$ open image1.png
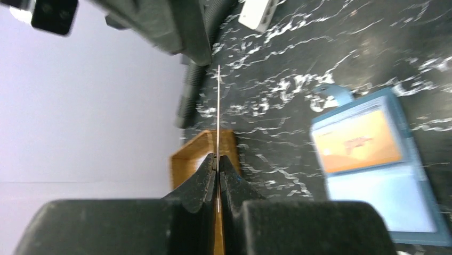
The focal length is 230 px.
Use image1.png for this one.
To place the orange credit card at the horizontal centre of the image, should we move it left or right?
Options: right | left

left

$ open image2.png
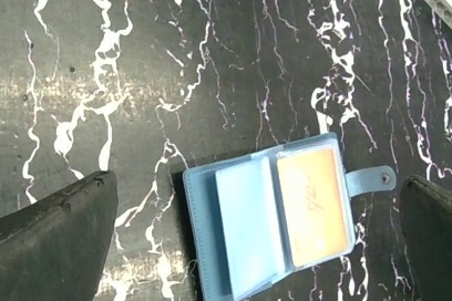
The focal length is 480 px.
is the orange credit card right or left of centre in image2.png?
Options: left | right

right

